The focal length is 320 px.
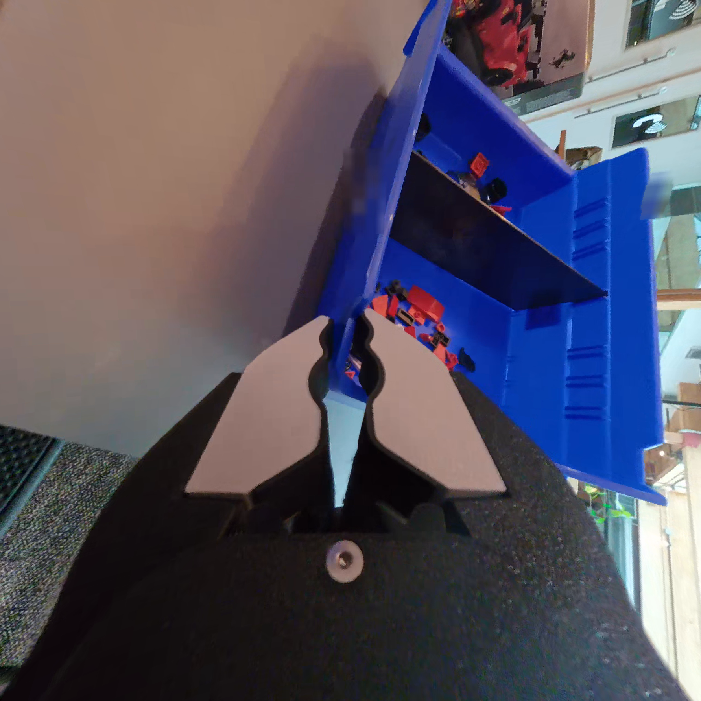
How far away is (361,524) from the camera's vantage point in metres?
0.184

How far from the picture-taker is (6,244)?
9.2 centimetres

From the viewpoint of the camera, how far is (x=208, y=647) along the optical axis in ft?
0.140

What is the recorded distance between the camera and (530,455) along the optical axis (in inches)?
2.80

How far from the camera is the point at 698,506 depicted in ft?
15.585

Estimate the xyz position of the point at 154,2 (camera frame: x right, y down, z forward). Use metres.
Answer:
(-0.076, -0.135, 0.119)

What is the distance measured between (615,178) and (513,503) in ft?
1.098

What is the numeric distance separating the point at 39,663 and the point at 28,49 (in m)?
0.151

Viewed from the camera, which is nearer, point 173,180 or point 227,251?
point 173,180

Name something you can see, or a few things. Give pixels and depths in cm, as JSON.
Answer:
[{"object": "divider", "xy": [483, 247], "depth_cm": 23.1}, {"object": "bin", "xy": [610, 332], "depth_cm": 23.7}]

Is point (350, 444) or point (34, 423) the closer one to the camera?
point (34, 423)

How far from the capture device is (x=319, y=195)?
20.6cm

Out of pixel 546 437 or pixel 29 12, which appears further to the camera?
pixel 546 437

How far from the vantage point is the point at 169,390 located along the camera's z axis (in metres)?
0.135

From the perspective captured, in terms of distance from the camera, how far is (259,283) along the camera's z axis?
170mm

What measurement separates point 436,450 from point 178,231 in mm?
132

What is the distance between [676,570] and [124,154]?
7313 mm

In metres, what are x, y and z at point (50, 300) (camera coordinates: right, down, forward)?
(-0.096, -0.016, 0.101)
